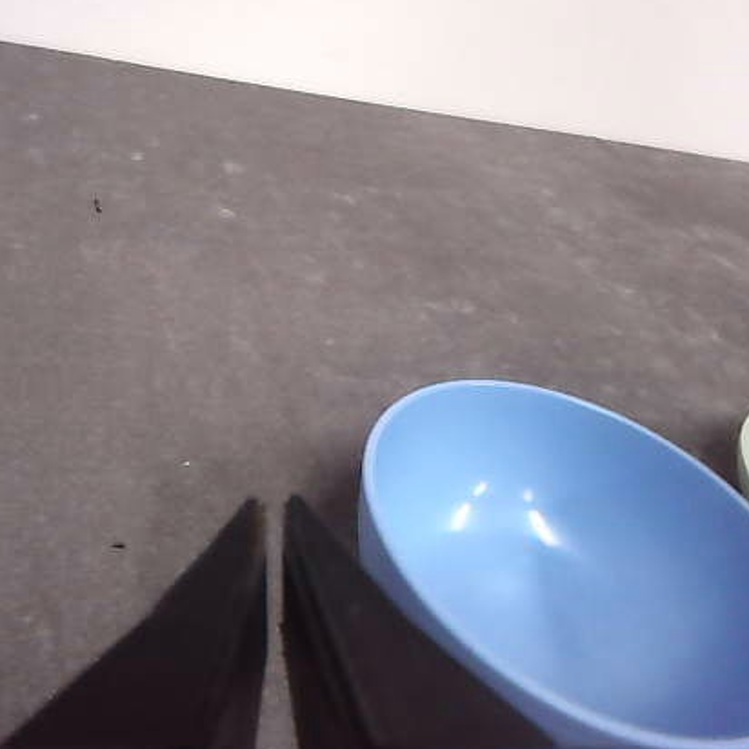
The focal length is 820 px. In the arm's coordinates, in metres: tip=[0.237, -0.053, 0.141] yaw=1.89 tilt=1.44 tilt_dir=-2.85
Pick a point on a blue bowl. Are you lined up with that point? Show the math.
Blue bowl: at (579, 560)
Spot straight below the gripper: below the image
Gap right in the image ≈ 0.132 m
Gap up in the image ≈ 0.128 m
Image right, in the arm's axes = (cos(yaw), sin(yaw)) = (cos(1.89), sin(1.89)) = (-0.314, 0.949)
Image up, in the arm's axes = (-sin(yaw), cos(yaw)) = (-0.949, -0.314)
Move = gap right * image right + gap up * image up = 0.132 * (-0.314, 0.949) + 0.128 * (-0.949, -0.314) = (-0.163, 0.085) m
New position = tip + move = (0.237, -0.053) + (-0.163, 0.085) = (0.074, 0.032) m
Length of the move = sqrt((-0.163)^2 + 0.085^2) = 0.184 m
Lined up (within 0.02 m)? 0.184 >= 0.02, so no
